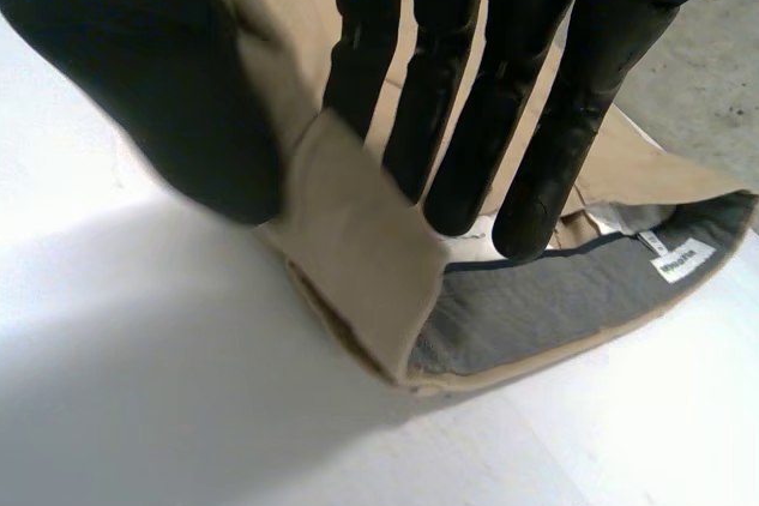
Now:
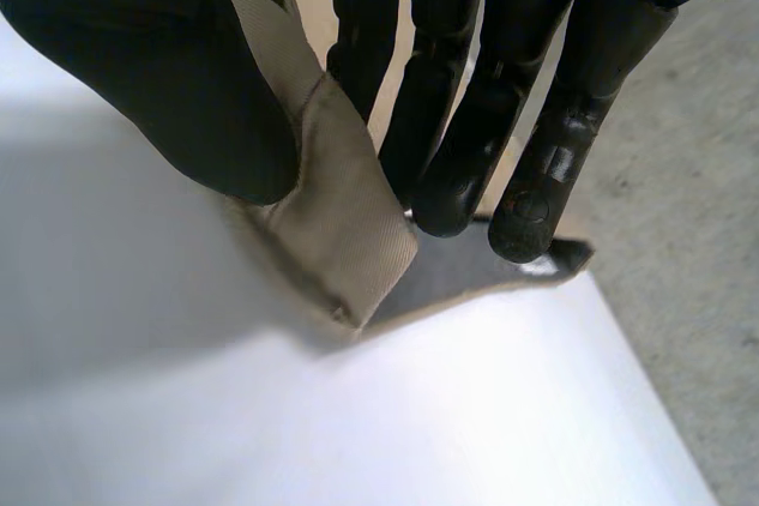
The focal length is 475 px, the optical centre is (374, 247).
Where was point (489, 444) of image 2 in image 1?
[668, 326]
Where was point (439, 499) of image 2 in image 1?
[639, 355]
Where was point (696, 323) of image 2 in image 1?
out of view
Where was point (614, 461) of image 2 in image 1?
out of view
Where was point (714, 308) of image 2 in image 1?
out of view
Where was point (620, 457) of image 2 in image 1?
out of view
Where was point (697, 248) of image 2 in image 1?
out of view
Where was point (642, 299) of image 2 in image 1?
out of view
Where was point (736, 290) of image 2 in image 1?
out of view
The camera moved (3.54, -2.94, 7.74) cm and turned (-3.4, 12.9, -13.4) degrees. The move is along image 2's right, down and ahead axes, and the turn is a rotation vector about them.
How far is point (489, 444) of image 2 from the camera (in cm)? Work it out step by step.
Same point in image 1: (668, 326)
Lens distortion: small
With the camera's turn undone = (668, 326) rotated by (3.4, -12.9, 13.4) degrees = (515, 338)
Parallax in y = 338 - 444 = -106 px
Pixels from centre = 338 - 247 = 91 px
Depth = (focal length * move down - pixels from centre * move ahead) / parallax = (475 * (-2.94) - 91 * 7.74) / (-106) = (-1396.5 - 704.34) / (-106) = -2100.84 / (-106) = 19.8 cm
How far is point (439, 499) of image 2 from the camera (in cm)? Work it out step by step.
Same point in image 1: (639, 355)
Lens distortion: small
With the camera's turn undone = (639, 355) rotated by (3.4, -12.9, 13.4) degrees = (486, 359)
Parallax in y = 359 - 499 = -140 px
Pixels from centre = 359 - 247 = 112 px
Depth = (focal length * move down - pixels from centre * move ahead) / parallax = (475 * (-2.94) - 112 * 7.74) / (-140) = (-1396.5 - 866.88) / (-140) = -2263.38 / (-140) = 16.2 cm
